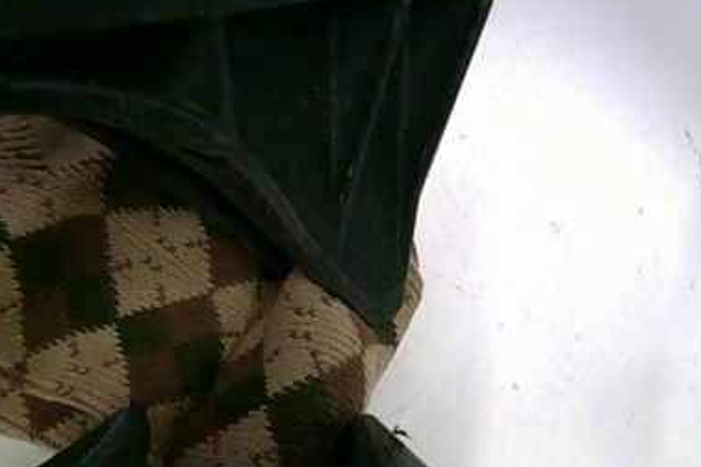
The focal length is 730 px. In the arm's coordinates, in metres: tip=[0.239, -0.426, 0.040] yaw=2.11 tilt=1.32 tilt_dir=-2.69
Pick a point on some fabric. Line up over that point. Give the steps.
Fabric: at (0, 273)
Going straight down, the gripper lands at: (246, 428)
Gap right in the picture ~ -0.053 m
Gap up in the picture ~ 0.028 m
Picture right, in the arm's axes = (cos(yaw), sin(yaw)) = (cos(2.11), sin(2.11)) = (-0.513, 0.858)
Picture up, in the arm's axes = (-sin(yaw), cos(yaw)) = (-0.858, -0.513)
Move = gap right * picture right + gap up * picture up = -0.053 * (-0.513, 0.858) + 0.028 * (-0.858, -0.513) = (0.003, -0.060) m
Target = tip + move = (0.239, -0.426) + (0.003, -0.060) = (0.242, -0.486) m
Distance to move = sqrt(0.003**2 + (-0.060)**2) = 0.060 m
Lined up before the move (within 0.02 m)? 0.060 >= 0.02, so no
